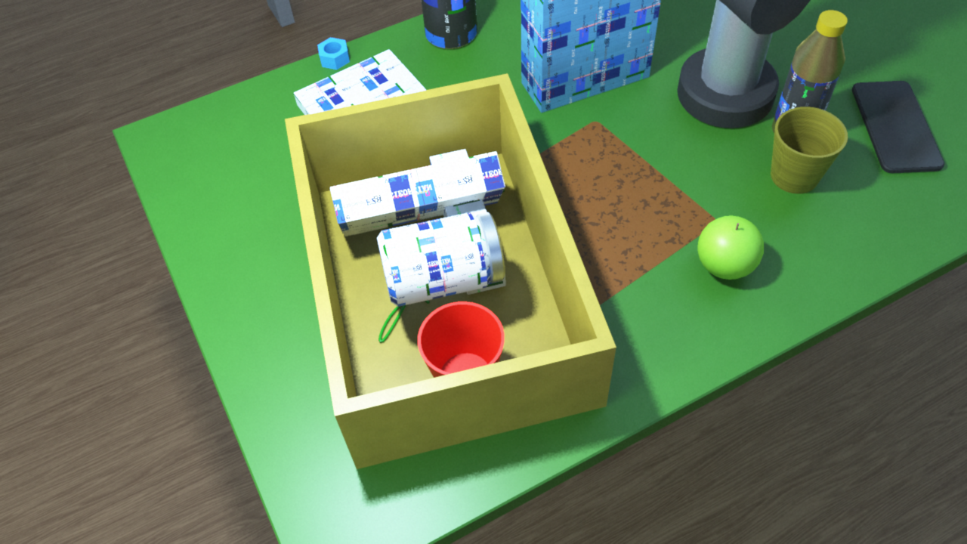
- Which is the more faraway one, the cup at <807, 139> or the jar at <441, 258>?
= cup
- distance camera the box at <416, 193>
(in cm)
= 95.6
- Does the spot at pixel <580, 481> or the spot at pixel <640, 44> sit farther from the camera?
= spot at pixel <580, 481>
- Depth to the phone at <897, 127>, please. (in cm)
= 108.8
